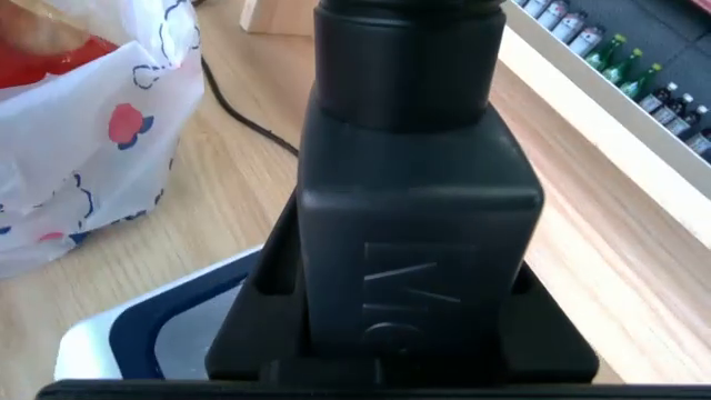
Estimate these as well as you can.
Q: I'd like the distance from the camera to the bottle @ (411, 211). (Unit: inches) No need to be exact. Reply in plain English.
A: From the lens, the bottle @ (411, 211) is about 2 inches away.
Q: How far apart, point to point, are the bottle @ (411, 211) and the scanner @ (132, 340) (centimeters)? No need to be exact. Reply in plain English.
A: A straight line from the bottle @ (411, 211) to the scanner @ (132, 340) would be 14 centimeters long.
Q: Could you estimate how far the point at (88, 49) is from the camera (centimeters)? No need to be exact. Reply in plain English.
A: The point at (88, 49) lies at roughly 21 centimeters from the camera.
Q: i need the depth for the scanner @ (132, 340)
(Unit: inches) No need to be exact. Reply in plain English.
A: In this image, the depth of the scanner @ (132, 340) is roughly 6 inches.
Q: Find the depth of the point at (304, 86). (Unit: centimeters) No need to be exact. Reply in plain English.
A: From the lens, the point at (304, 86) is about 42 centimeters away.
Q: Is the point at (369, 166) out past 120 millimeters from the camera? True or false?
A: false
